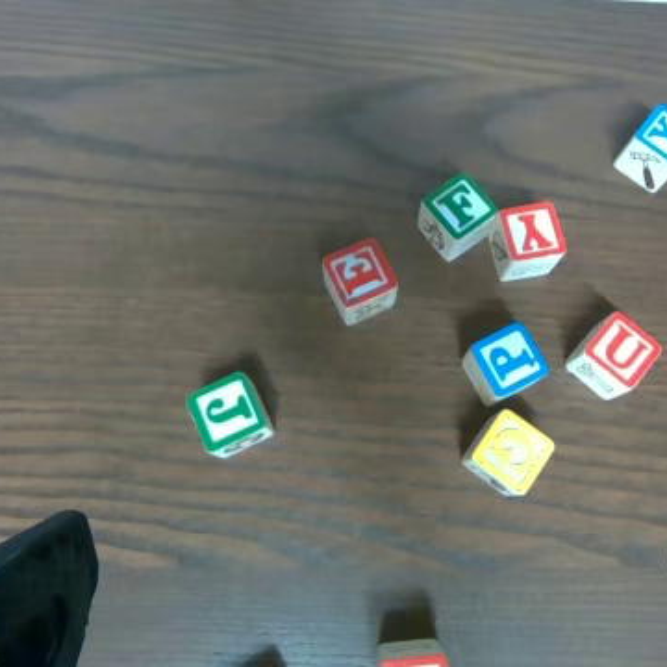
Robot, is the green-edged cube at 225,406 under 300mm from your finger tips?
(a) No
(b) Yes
(b)
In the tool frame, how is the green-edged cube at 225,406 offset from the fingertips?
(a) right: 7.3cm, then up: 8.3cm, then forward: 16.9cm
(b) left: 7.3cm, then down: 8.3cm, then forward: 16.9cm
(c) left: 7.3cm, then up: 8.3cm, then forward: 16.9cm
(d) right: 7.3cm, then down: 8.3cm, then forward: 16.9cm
(b)
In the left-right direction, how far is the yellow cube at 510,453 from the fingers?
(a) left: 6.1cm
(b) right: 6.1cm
(b)
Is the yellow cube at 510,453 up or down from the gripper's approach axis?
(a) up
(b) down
(b)
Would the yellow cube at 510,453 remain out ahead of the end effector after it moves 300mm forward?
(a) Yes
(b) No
(b)
